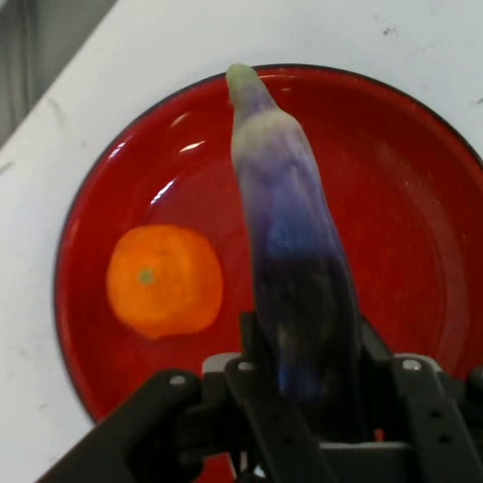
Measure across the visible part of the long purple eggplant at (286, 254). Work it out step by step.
Actual size ≈ 2.3 cm
Edge pixels: (252, 260), (341, 245)
Apparent size = √((341 − 252)² + (260 − 245)²) = 90 px
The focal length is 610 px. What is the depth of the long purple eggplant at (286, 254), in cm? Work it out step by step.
Depth = focal length × actual size ÷ apparent size = 610 × 2.3 ÷ 90 = 15.6 cm
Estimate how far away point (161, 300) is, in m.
0.311
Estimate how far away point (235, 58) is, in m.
0.389
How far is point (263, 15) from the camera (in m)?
0.392
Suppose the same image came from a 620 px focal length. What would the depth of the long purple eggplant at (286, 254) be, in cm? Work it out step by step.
Depth = focal length × actual size ÷ apparent size = 620 × 2.3 ÷ 90 = 15.8 cm
